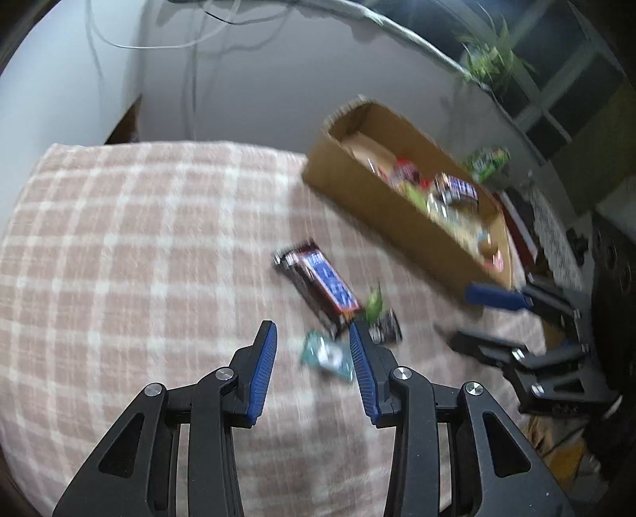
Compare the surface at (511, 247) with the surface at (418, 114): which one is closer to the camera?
Should be the surface at (511, 247).

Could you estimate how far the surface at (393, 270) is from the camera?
Around 23.2 centimetres.

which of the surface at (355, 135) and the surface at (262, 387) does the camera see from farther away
The more distant is the surface at (355, 135).

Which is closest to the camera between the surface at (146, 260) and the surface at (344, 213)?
The surface at (146, 260).

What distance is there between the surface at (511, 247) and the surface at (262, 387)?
Estimated: 54.0 centimetres.

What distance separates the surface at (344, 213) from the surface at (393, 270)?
Best guess: 7.4 centimetres.

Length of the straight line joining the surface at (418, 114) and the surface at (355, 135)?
About 47.0 centimetres, straight-line.

